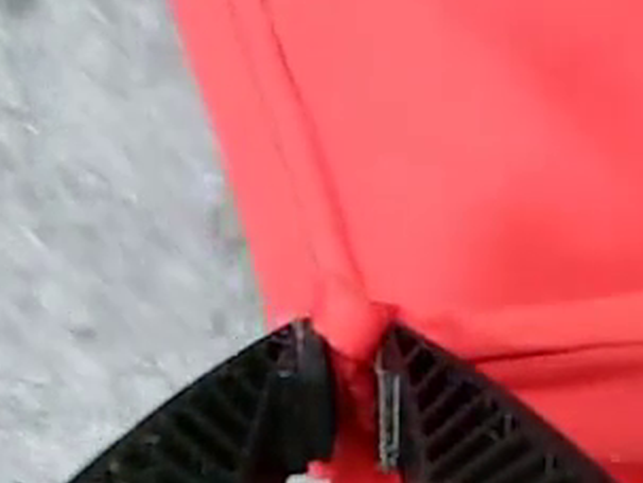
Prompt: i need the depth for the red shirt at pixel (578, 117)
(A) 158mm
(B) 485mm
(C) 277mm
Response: (A)

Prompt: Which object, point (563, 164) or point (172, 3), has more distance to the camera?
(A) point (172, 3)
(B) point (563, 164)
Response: (A)

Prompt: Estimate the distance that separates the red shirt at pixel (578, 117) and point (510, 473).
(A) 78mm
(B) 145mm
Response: (A)

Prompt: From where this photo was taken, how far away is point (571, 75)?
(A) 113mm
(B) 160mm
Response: (B)

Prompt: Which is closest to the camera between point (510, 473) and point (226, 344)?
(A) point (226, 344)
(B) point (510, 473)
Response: (B)

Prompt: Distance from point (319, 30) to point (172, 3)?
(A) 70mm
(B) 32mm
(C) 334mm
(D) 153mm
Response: (B)

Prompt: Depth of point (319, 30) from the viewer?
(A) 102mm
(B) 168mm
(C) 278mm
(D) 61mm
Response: (B)

